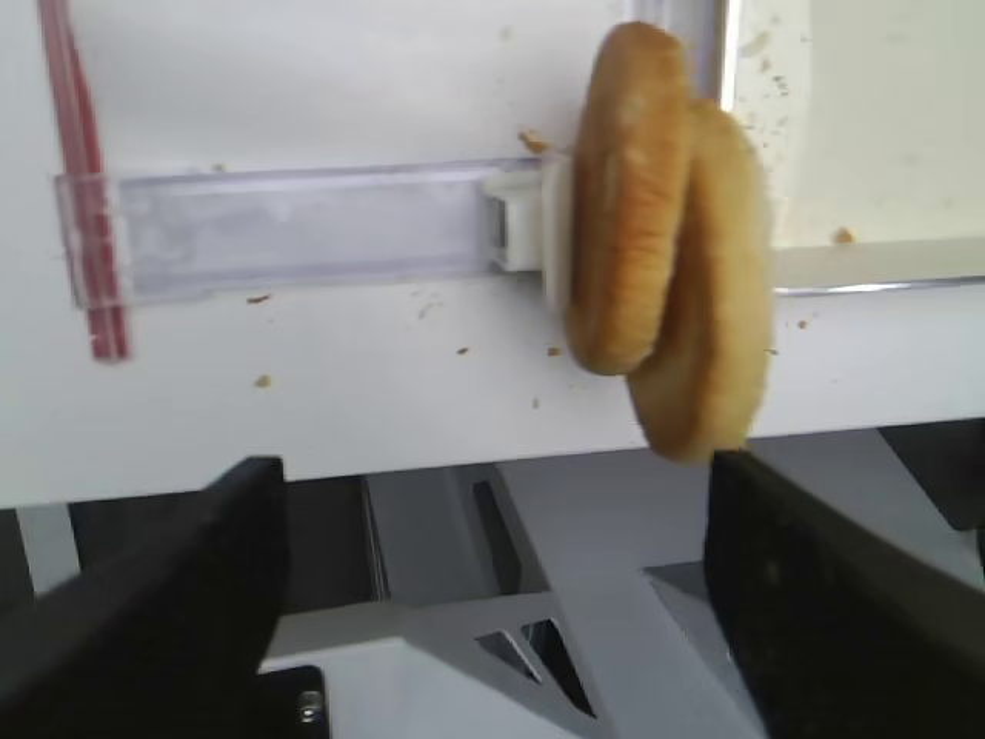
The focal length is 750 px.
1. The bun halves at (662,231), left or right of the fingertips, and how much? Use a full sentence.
The off-center distance of the bun halves at (662,231) from the gripper centerline is 3.4 centimetres right.
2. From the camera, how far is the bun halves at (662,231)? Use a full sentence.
The range from the camera to the bun halves at (662,231) is 15.5 centimetres.
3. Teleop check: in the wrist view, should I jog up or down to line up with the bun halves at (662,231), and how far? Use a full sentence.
Looking through the wrist camera, the vertical separation between the gripper's forward line and the bun halves at (662,231) is 3.3 centimetres up.
